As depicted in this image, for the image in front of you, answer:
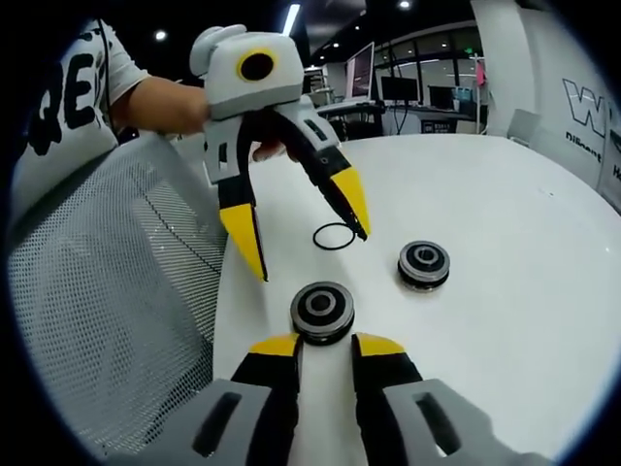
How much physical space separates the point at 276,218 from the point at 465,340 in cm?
24.0

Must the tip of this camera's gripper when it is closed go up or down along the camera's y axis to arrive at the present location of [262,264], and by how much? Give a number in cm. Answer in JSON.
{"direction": "up", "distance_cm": 4.6}

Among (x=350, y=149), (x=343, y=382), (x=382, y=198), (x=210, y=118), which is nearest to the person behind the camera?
(x=343, y=382)

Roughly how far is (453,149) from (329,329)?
0.540m

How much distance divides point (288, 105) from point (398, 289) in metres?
0.169

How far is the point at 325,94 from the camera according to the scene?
3.504 meters

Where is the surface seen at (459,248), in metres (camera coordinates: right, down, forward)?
(0.133, 0.009, 0.164)

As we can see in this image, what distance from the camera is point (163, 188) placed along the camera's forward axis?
0.192 m

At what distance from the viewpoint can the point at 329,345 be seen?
120 mm

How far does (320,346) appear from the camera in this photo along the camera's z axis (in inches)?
4.76

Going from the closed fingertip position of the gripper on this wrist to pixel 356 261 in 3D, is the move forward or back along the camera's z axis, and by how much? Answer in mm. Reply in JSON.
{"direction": "forward", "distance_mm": 52}

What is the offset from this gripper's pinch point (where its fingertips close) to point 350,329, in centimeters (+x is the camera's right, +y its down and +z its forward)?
(1.6, -0.1, 0.1)

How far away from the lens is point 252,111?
13.5 centimetres

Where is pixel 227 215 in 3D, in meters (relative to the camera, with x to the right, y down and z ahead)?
(-0.057, -0.014, 0.117)

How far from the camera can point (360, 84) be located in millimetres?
619

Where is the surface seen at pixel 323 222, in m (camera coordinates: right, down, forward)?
(0.004, -0.018, 0.233)

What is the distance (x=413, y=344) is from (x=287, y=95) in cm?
19.9

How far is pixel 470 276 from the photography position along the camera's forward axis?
0.137 metres

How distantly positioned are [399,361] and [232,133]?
17.1cm

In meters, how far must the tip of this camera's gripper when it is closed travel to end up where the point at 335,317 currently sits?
0.017

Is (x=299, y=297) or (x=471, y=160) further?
(x=471, y=160)

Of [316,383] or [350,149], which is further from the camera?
[350,149]

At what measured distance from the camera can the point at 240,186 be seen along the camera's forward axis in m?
0.121

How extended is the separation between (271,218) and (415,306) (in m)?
0.200

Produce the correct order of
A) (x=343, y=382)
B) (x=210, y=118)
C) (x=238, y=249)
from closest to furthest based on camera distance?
(x=343, y=382)
(x=210, y=118)
(x=238, y=249)

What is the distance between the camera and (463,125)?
5.279 ft

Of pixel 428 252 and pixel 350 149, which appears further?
pixel 350 149
